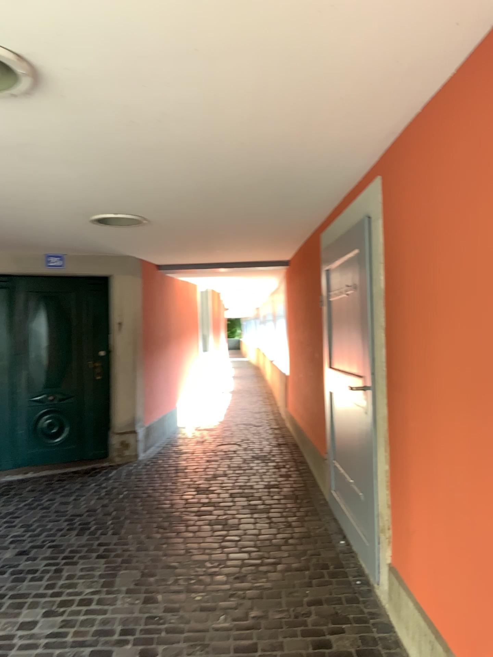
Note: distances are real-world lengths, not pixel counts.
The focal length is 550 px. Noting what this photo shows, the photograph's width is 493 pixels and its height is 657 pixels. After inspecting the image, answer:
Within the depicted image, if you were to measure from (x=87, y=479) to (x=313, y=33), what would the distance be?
13.8ft

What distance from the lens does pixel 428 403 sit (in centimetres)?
202

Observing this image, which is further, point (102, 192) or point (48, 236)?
point (48, 236)

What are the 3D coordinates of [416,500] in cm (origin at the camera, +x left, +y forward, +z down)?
(-66, 215, 68)

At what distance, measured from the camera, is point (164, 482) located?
15.1 feet

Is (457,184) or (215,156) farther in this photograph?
(215,156)

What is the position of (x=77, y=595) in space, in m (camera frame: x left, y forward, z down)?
(0.87, 2.81, 1.37)

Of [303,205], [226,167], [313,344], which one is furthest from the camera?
[313,344]

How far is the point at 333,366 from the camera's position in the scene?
3.70 m

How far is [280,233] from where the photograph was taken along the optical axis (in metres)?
4.63

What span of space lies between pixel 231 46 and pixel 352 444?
2.31 meters

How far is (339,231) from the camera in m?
3.39

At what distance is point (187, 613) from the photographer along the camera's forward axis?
2619mm

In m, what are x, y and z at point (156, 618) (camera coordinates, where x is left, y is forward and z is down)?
(0.43, 2.58, 1.37)

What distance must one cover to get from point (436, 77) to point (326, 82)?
13.7 inches

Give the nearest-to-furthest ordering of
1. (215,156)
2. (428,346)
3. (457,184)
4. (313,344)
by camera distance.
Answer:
1. (457,184)
2. (428,346)
3. (215,156)
4. (313,344)

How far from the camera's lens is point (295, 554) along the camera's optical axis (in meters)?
3.21

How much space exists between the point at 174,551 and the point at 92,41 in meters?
2.78

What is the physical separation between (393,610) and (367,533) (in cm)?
44

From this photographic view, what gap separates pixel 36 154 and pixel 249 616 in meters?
2.31

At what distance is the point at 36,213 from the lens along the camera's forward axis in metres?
3.50

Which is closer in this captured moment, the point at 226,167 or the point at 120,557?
the point at 226,167

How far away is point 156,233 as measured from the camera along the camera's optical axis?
4.39m
